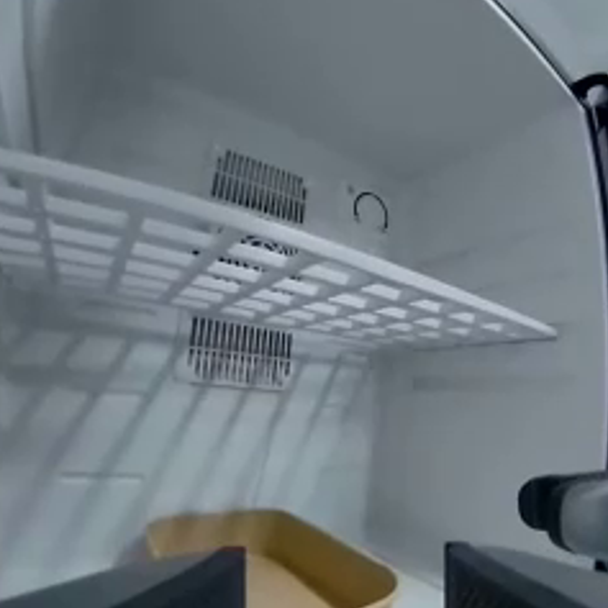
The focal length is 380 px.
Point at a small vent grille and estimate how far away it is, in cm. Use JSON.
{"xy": [224, 355], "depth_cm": 30.5}
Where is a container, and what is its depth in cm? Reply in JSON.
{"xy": [316, 601], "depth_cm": 24.6}
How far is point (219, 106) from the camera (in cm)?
29.7
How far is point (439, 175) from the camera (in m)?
0.379
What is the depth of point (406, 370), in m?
0.395
